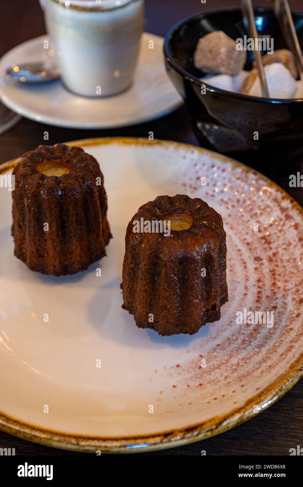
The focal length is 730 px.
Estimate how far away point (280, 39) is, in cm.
46.0
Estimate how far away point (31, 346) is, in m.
0.345
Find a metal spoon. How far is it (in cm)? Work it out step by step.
Pixel: (33, 72)
Edges: (6, 72), (59, 72)
Size in the image = 59 - 6 = 53 px
Physical size: about 3.6 cm
Depth = focal length * physical size / size in the image = 730 * 3.6 / 53 = 49.6 cm
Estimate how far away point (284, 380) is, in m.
0.315
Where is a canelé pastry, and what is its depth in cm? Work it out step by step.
Pixel: (174, 266)
Edges: (170, 334), (179, 194)
Size in the image = sqrt((179 - 170)^2 + (334 - 194)^2) = 140 px
Physical size: about 6.5 cm
Depth = focal length * physical size / size in the image = 730 * 6.5 / 140 = 33.9 cm
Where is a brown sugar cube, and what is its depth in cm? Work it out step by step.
Pixel: (219, 54)
Edges: (196, 47), (244, 63)
Size in the image = sqrt((244 - 196)^2 + (63 - 47)^2) = 51 px
Physical size: about 3.1 cm
Depth = focal length * physical size / size in the image = 730 * 3.1 / 51 = 44.4 cm
